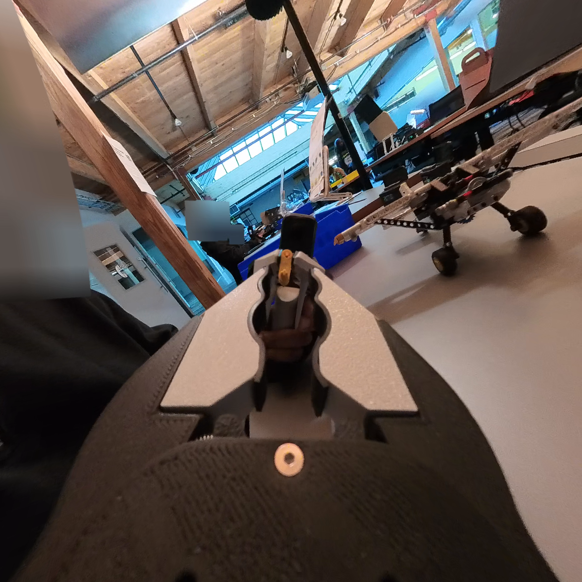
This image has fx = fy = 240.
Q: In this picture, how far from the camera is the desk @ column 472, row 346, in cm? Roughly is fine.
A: 19 cm
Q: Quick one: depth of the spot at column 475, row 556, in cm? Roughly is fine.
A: 4 cm
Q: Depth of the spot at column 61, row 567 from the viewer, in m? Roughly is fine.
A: 0.04 m
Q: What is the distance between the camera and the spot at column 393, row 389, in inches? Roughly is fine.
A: 3 in
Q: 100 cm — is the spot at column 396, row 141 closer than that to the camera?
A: no
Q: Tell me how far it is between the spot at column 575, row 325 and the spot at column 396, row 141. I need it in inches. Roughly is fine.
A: 124 in
